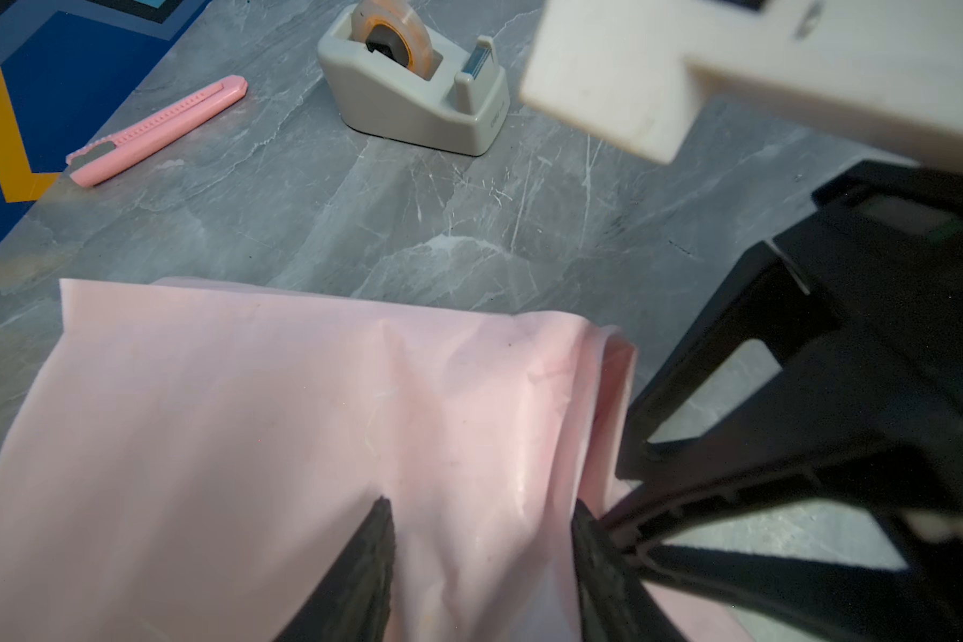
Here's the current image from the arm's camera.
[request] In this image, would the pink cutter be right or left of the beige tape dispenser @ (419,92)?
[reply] Left
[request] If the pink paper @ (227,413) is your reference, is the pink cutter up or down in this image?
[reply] Up
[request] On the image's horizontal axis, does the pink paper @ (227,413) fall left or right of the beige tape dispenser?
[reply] Left
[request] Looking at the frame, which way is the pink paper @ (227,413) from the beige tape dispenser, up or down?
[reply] Down
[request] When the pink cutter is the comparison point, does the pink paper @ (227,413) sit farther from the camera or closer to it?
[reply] Closer
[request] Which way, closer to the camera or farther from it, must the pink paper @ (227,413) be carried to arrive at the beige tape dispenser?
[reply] Farther
